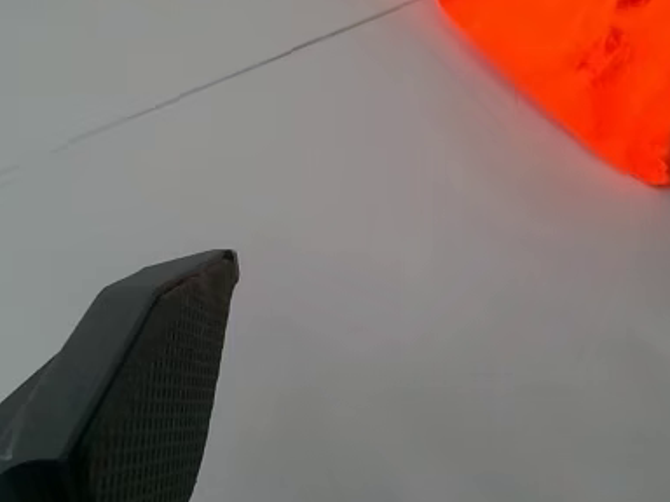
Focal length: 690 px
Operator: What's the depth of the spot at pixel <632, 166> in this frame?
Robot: The depth is 7.5 inches.
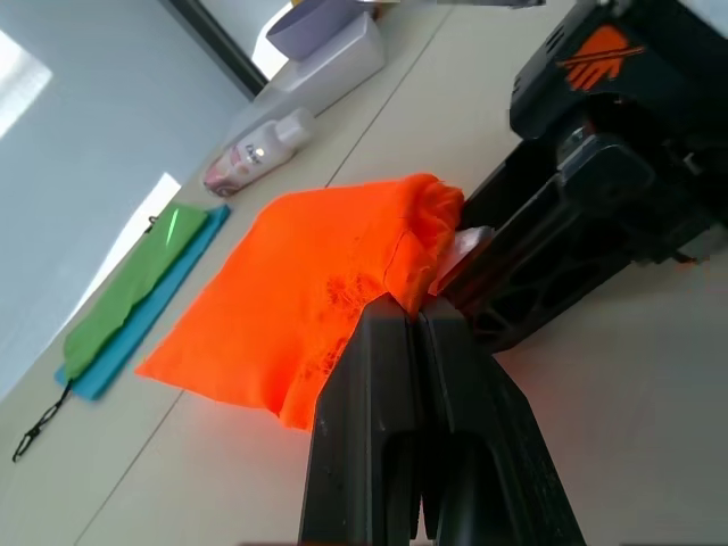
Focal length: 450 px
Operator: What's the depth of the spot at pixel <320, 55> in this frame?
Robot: The depth is 17.7 inches.
